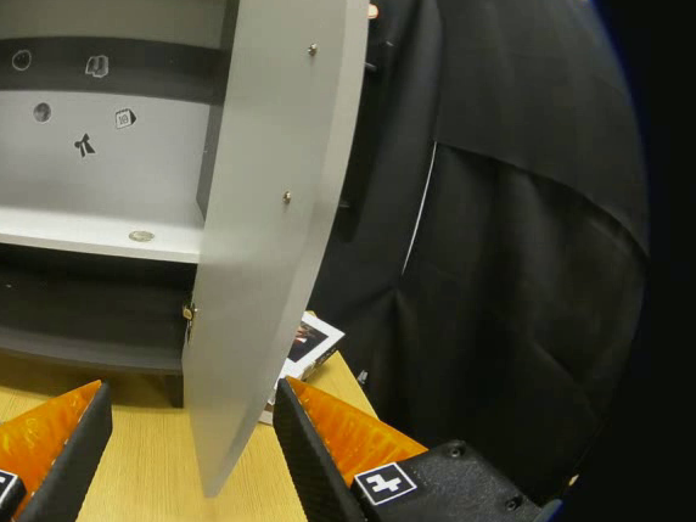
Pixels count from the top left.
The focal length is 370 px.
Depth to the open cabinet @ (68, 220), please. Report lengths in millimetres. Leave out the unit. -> 391
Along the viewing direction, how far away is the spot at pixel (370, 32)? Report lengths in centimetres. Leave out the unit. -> 93.8
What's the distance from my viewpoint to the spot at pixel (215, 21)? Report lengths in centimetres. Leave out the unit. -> 50.7
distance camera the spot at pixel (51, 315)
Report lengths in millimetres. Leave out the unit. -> 434
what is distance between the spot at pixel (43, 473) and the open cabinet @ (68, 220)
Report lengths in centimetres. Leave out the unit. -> 46.9
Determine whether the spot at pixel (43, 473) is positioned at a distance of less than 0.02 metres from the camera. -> No.
